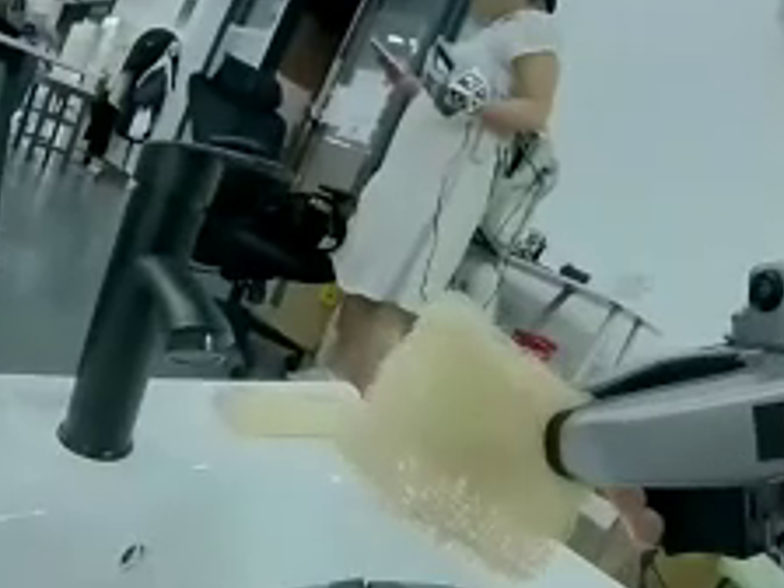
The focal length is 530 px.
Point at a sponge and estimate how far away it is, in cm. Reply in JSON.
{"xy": [446, 432], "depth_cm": 17.3}
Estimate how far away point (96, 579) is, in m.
0.25
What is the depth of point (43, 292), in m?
1.71
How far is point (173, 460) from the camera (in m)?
0.31
